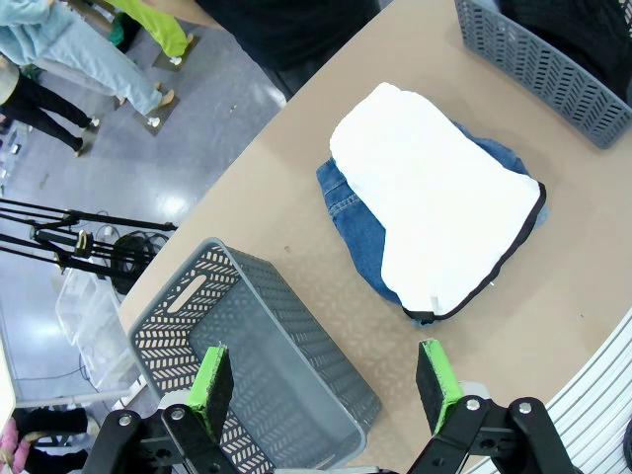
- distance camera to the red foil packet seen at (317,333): Not in frame
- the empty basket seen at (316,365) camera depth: 0.376 m
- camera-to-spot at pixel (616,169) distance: 0.355 m
